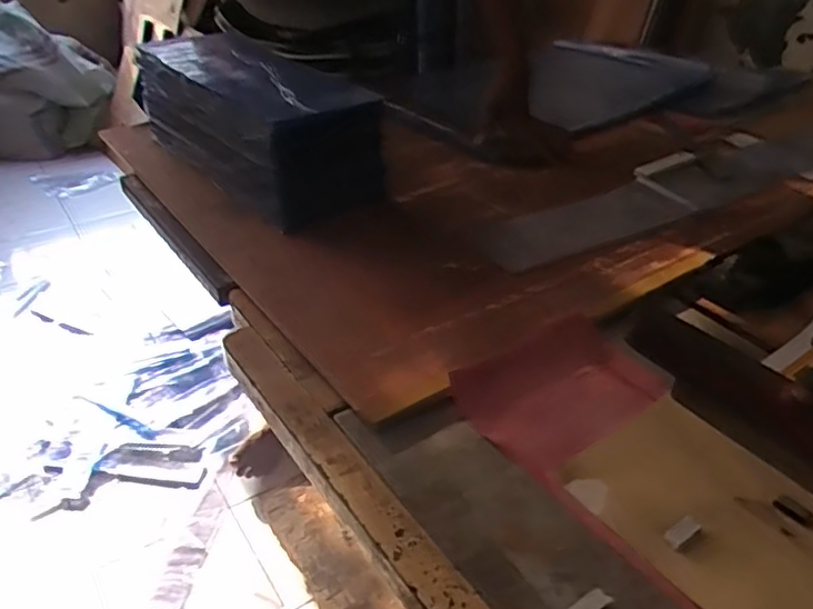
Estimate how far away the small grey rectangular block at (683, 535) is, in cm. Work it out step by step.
Opposite edges: (669, 544), (696, 521)
Physical span ≈ 2.5 cm
Span in pixels = sqrt((696 - 669)^2 + (544 - 521)^2) = 35 px
Focal length ≈ 670 px
Depth = focal length * physical span / span in pixels = 670 * 2.5 / 35 = 47.9 cm
